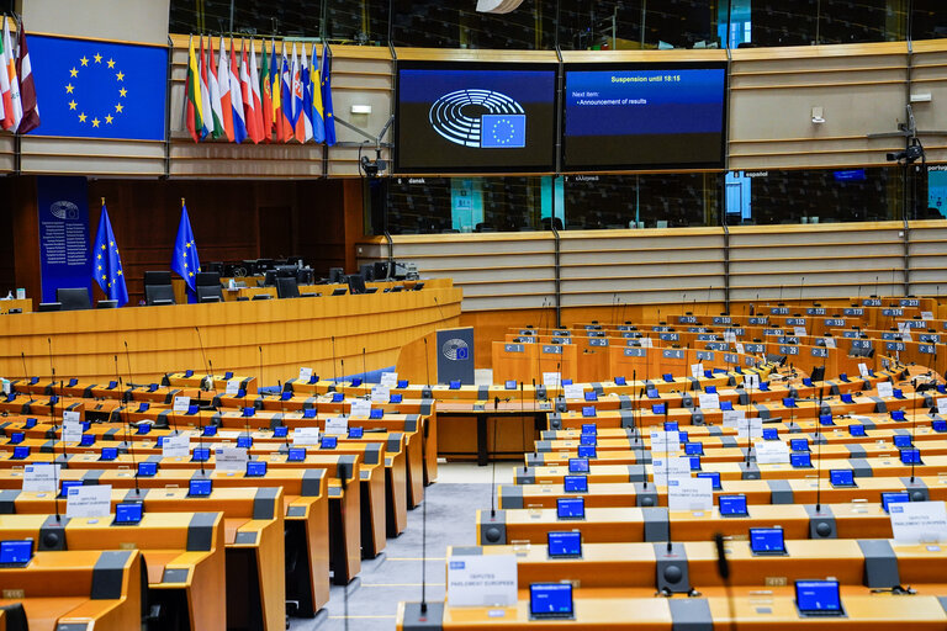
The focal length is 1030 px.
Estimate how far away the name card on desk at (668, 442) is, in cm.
924.2
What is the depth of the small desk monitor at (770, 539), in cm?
572.3
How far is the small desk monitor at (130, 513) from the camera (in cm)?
639.5
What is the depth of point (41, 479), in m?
7.496
